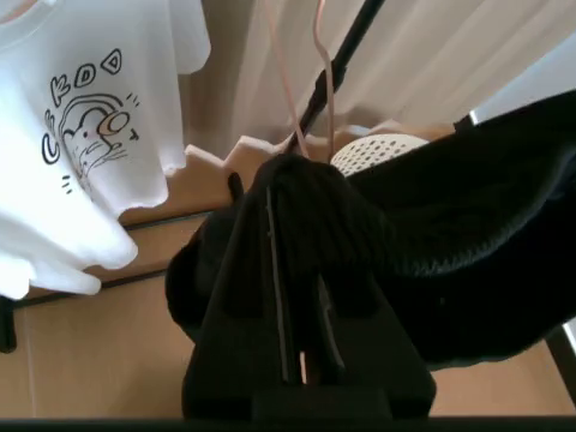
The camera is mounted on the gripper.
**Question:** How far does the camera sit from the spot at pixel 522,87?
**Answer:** Roughly 1.379 metres from the viewpoint.

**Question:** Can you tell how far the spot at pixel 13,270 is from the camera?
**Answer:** It's roughly 0.404 metres from the lens.

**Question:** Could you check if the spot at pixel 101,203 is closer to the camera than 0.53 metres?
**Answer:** No

